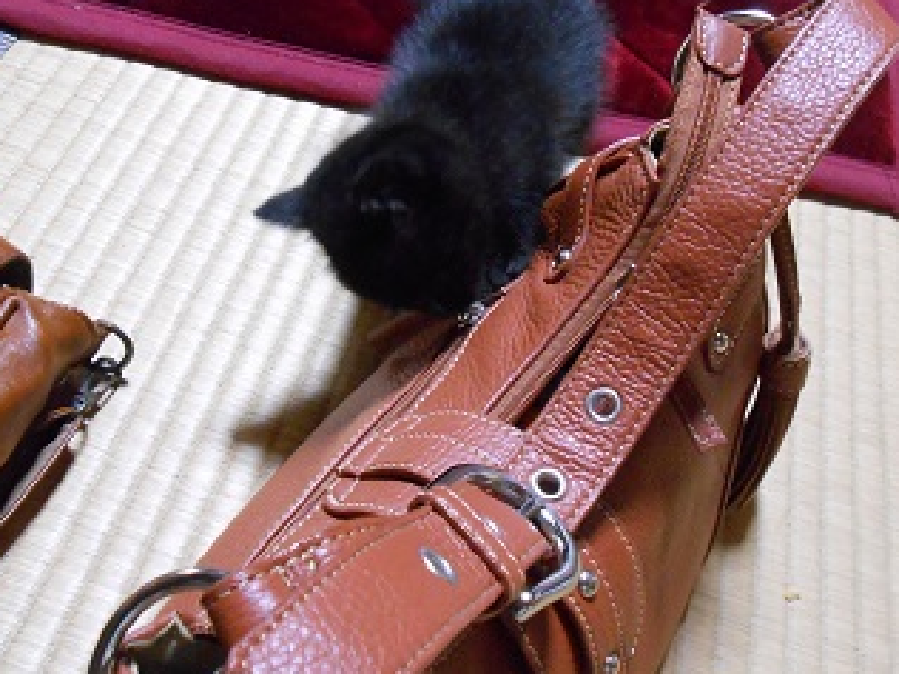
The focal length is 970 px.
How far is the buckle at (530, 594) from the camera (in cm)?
25.2
